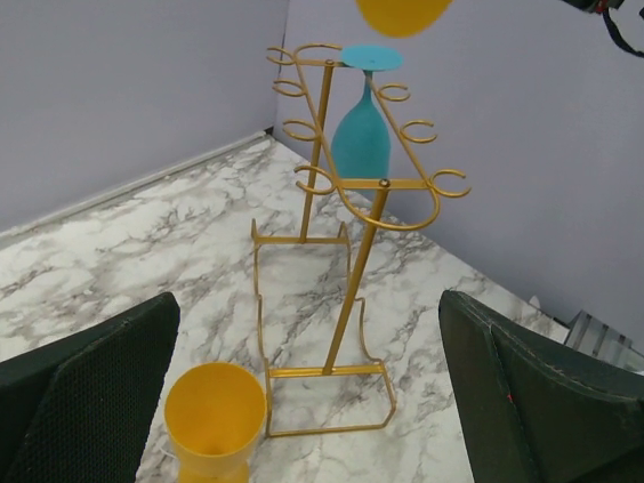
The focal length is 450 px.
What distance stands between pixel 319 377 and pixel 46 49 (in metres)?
0.562

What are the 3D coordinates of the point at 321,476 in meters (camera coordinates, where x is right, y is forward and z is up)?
(-0.001, 0.502, -0.267)

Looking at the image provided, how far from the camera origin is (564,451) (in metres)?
0.071

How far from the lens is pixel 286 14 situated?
2.905 ft

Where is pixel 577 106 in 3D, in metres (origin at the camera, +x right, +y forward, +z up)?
(0.365, 0.629, 0.193)

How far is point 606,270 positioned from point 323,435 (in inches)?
20.57

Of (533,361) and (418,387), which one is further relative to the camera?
(418,387)

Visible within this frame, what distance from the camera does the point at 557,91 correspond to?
2.092ft

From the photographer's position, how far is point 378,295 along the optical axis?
0.722 metres

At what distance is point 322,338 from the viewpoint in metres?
0.640

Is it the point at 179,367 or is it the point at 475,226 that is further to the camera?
the point at 475,226

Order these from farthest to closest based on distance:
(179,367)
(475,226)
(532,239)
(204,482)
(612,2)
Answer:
(475,226) > (532,239) > (179,367) > (204,482) > (612,2)

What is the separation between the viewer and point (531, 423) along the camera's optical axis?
0.273 ft

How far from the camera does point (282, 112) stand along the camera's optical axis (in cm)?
102.5

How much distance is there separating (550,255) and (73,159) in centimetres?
79.9

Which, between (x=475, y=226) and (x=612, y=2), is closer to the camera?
(x=612, y=2)

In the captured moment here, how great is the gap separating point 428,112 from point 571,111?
23.2cm

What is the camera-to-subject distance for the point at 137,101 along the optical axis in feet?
2.424

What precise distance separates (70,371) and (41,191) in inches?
28.66

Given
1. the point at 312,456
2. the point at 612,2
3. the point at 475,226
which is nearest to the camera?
the point at 612,2

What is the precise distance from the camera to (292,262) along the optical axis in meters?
0.739

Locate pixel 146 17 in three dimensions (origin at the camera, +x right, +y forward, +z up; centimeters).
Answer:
(-26.2, 67.1, 33.4)

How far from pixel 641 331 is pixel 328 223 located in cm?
55.5
